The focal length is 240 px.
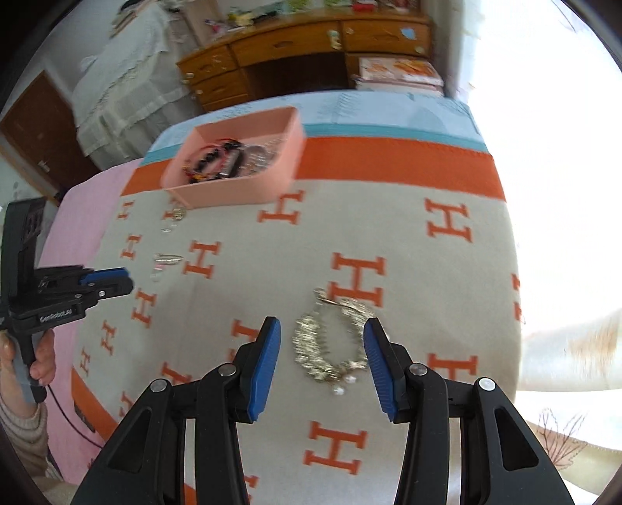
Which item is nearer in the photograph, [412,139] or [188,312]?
[188,312]

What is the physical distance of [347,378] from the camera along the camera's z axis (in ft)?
0.582

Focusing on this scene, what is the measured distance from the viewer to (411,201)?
225 mm

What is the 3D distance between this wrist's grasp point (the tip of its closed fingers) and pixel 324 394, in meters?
0.082

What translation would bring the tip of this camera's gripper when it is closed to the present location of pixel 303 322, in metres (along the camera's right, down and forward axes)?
(-0.017, 0.011, 0.073)

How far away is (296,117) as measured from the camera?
24.6 centimetres

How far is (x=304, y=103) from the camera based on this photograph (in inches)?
13.17

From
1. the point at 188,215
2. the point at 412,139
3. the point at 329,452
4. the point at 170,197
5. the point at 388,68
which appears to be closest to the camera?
the point at 329,452

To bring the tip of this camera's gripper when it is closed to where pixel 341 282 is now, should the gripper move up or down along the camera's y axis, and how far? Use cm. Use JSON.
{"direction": "up", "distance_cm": 2.3}

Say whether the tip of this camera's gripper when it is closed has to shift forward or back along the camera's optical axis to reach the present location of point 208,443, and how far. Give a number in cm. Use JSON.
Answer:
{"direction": "back", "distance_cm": 8.6}

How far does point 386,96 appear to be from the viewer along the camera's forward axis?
308mm

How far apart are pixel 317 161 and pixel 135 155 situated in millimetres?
1850

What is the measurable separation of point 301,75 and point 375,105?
1.125 m

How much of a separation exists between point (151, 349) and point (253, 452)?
0.555 feet

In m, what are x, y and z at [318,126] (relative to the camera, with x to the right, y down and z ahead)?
(-0.004, -0.201, 0.298)

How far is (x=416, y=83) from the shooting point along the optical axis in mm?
516

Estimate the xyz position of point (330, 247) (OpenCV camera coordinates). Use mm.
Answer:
(9, -19, 223)

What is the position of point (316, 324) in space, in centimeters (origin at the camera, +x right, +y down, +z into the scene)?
(-0.4, 4.9, 19.9)

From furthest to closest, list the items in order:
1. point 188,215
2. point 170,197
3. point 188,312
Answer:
point 170,197 > point 188,215 > point 188,312

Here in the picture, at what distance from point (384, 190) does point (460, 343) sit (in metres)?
0.167

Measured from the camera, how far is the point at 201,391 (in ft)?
0.203

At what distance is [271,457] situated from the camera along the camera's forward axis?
160 millimetres

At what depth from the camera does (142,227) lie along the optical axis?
30.2 centimetres

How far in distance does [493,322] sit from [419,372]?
0.152 metres

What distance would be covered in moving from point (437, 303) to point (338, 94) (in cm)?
36.4

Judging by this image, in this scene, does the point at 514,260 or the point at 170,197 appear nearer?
the point at 514,260

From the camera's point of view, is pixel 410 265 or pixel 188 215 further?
pixel 188 215
